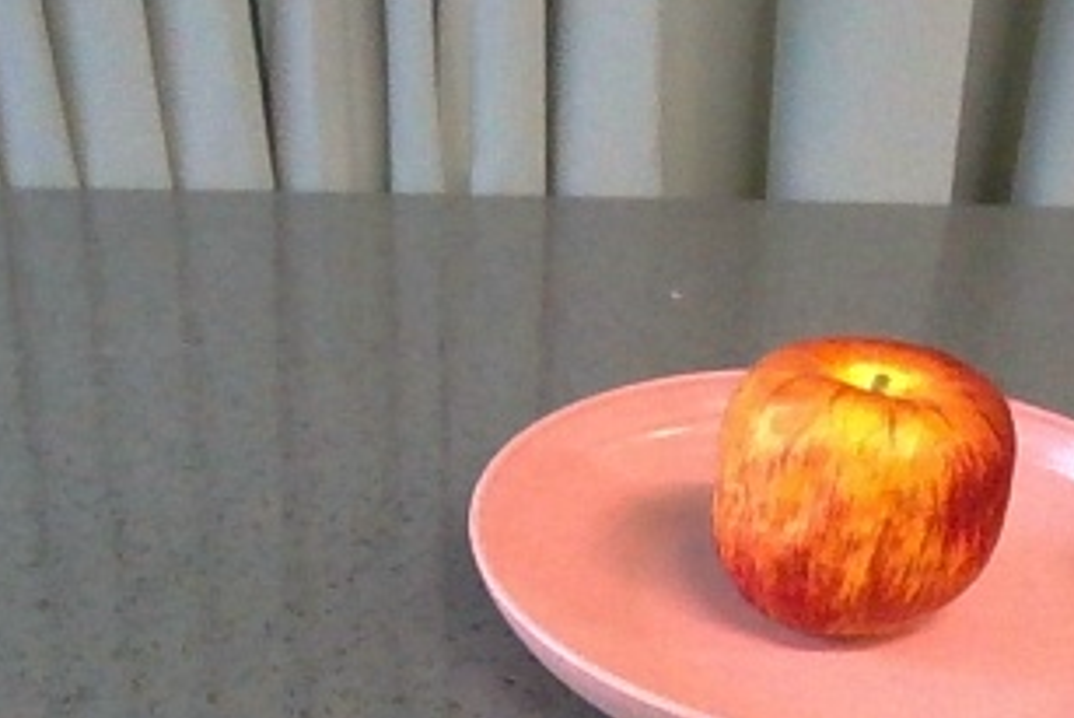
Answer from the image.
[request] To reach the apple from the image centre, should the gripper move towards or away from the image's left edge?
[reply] Away from.
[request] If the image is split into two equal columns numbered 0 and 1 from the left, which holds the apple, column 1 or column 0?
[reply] Column 1.
